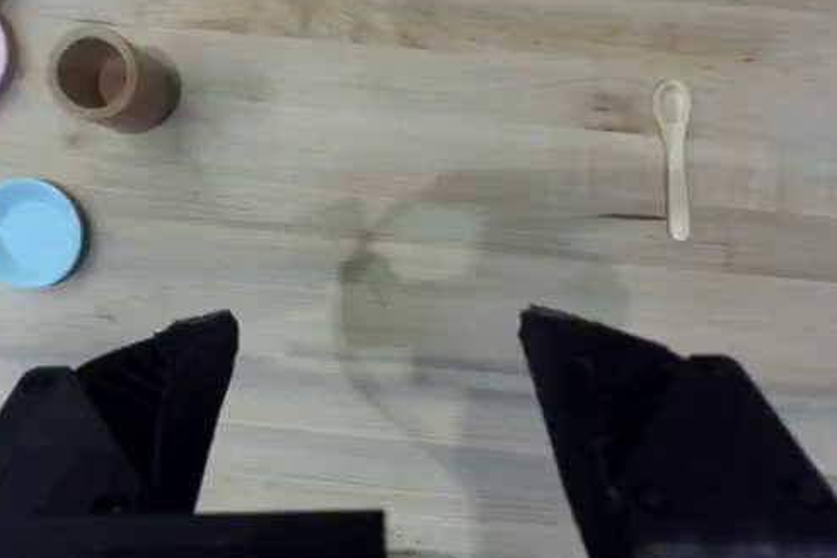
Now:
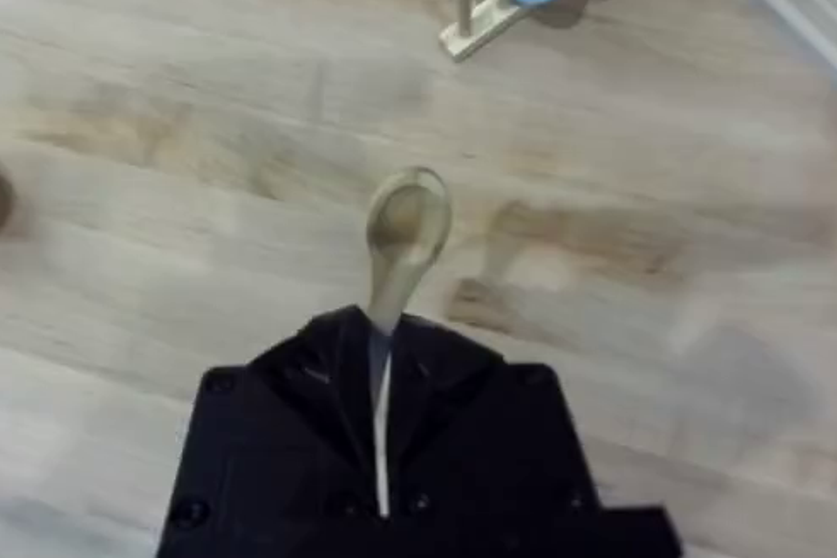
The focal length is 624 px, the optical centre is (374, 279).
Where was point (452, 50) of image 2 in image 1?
out of view
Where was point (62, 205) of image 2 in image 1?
[227, 84]
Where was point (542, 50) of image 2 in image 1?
out of view
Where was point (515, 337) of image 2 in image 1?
[646, 135]
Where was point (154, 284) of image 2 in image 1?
[324, 141]
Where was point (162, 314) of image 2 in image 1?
[336, 167]
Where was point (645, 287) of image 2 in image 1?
[744, 76]
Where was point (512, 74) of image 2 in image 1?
out of view
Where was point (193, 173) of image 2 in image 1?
[346, 36]
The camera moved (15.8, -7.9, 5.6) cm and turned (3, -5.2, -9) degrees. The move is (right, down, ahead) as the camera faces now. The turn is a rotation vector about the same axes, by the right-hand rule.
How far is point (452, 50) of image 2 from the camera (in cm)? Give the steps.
Match in image 1: out of view, so can't triangulate
Estimated depth ≈ 35.4 cm
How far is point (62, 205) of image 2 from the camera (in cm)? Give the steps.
Match in image 1: (227, 84)
Lens distortion: small
Without the rotation = (227, 84) rotated by (-3, 5.2, 9) degrees = (316, 106)
Parallax in x = 316 − 62 = 254 px
Pixels from centre = 316 − 374 = -58 px
Depth = (focal length × move right − pixels from centre × move ahead) ÷ parallax = (624 × 15.8 − (-58) × 5.6) ÷ 254 = (9859.2 − (-324.8)) ÷ 254 = 10184 ÷ 254 = 40.1 cm
